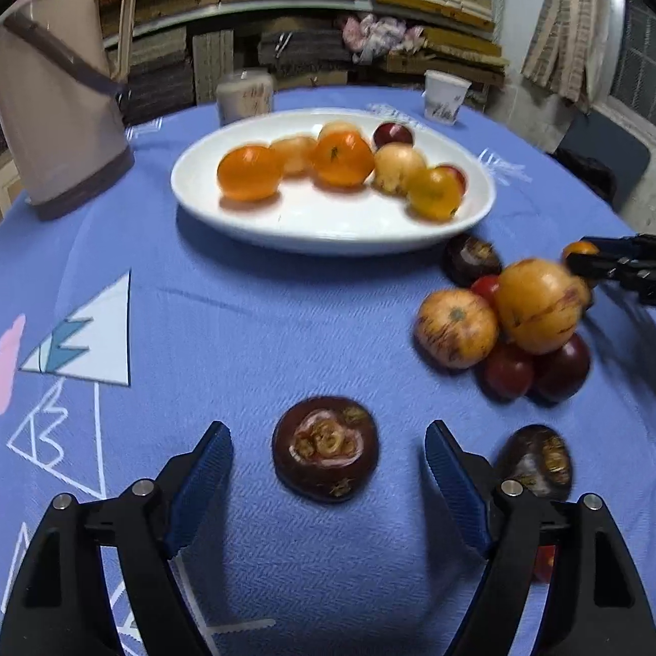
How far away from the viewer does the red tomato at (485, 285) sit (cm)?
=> It's roughly 14.8 cm from the lens.
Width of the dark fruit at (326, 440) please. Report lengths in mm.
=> Approximately 39 mm.
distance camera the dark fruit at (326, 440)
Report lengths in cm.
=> Approximately 10.8 cm.
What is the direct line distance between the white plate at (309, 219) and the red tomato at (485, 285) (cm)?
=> Best guess: 12.0 cm.
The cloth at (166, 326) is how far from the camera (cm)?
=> Estimated at 15.8 cm.
